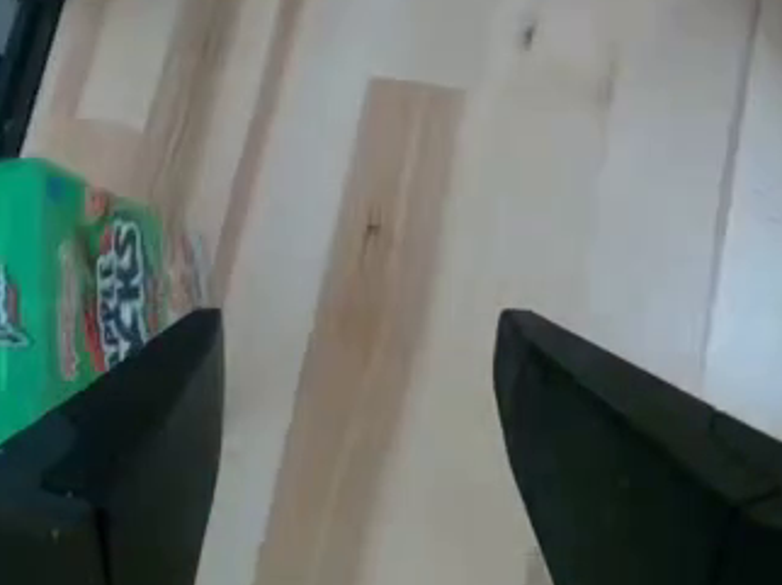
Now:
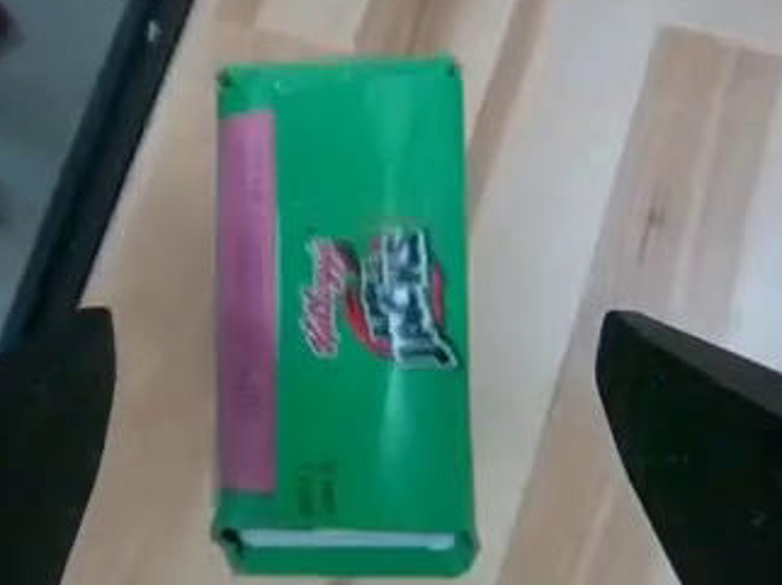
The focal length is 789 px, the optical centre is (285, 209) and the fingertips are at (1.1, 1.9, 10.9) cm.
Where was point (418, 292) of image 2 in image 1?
out of view
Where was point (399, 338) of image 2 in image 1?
out of view
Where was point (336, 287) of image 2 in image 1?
out of view
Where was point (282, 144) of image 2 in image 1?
out of view
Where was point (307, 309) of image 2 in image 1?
out of view
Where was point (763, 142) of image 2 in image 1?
[451, 160]
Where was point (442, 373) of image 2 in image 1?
[15, 350]
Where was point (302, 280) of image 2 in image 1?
out of view
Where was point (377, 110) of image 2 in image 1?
out of view
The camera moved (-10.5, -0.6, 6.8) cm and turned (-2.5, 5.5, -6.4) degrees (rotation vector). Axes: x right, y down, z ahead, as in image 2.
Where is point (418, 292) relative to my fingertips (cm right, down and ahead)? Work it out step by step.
In image 1: out of view, so can't triangulate
Depth: about 10.9 cm
Right of the camera = (x - centre x) * depth / focal length = (418 - 285) * 10.9 / 789 = 1.8 cm
Down from the camera = (y - centre y) * depth / focal length = (292 - 209) * 10.9 / 789 = 1.1 cm
From the fingertips = (right, down, depth) - fingertips = (1.8, 1.1, 10.9) - (1.1, 1.9, 10.9) = (0.7, -0.8, 0.0) cm
Between the fingers? yes
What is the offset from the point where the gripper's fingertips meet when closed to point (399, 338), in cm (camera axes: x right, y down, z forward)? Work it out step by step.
In image 1: out of view, so can't triangulate
Depth: about 10.8 cm
Right of the camera = (x - centre x) * depth / focal length = (399 - 285) * 10.8 / 789 = 1.6 cm
Down from the camera = (y - centre y) * depth / focal length = (338 - 209) * 10.8 / 789 = 1.8 cm
From the fingertips = (right, down, depth) - fingertips = (1.6, 1.8, 10.8) - (1.1, 1.9, 10.9) = (0.5, -0.1, -0.1) cm
Between the fingers? yes
